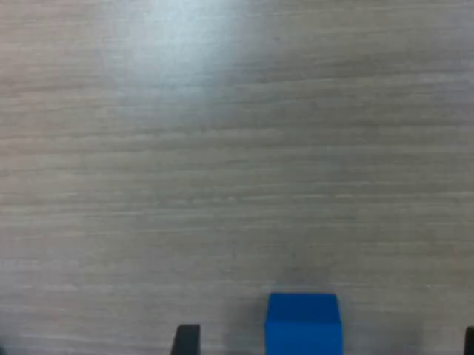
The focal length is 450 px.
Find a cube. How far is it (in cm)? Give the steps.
Position in the image: (303, 324)
Opposite edges: (264, 323), (341, 323)
Apparent span = 341 - 264 = 77 px
Real span ≈ 2.5 cm
Depth = focal length × real span / apparent span = 450 × 2.5 / 77 = 14.6 cm
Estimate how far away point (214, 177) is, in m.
0.174
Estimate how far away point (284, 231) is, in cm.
17.3
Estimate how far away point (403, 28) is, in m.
0.158
